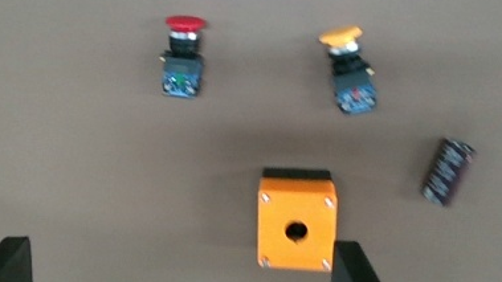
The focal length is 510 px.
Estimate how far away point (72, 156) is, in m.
0.567
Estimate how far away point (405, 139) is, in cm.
51.5
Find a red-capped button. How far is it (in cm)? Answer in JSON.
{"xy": [180, 24], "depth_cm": 49.6}
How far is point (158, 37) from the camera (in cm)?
52.9
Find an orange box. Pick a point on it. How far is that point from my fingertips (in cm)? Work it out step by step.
Where the fingertips would meet: at (186, 253), depth ≈ 16.4 cm
Orange box: at (298, 200), depth ≈ 47.9 cm
Forward = object depth − fingertip depth = 47.9 − 16.4 = 31.5 cm
Right of the fingertips ≈ 8.4 cm
Down from the fingertips ≈ 6.5 cm
Distance = √(forward² + right² + down²) = √(31.5² + 8.4² + 6.5²) = 33.2 cm
